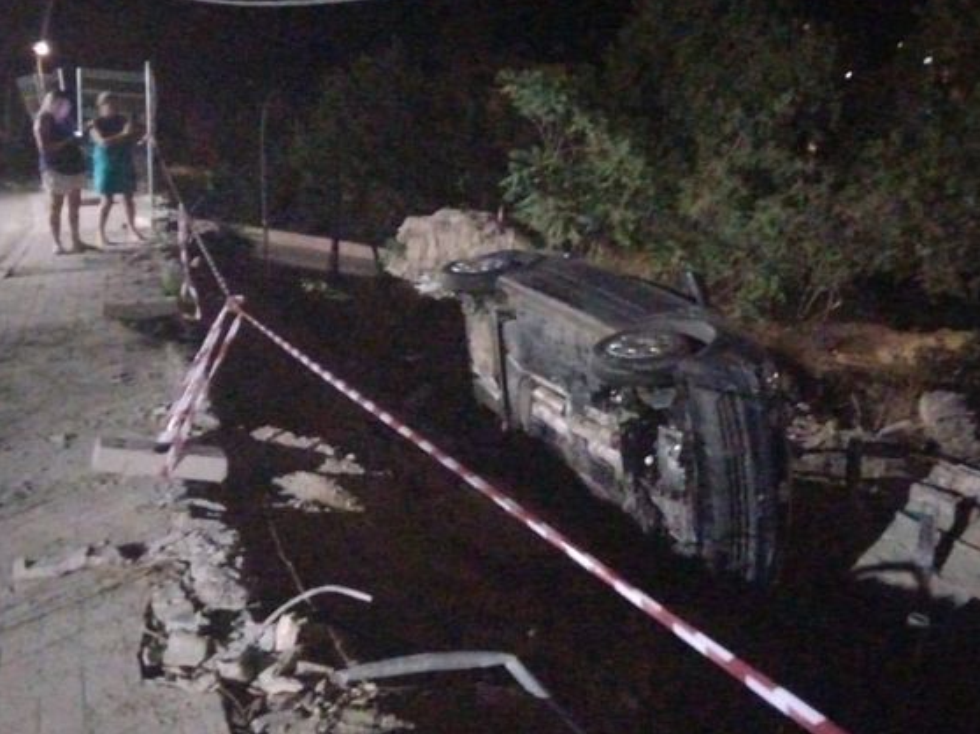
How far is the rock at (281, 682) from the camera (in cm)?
439.5
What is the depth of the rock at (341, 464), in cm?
730.1
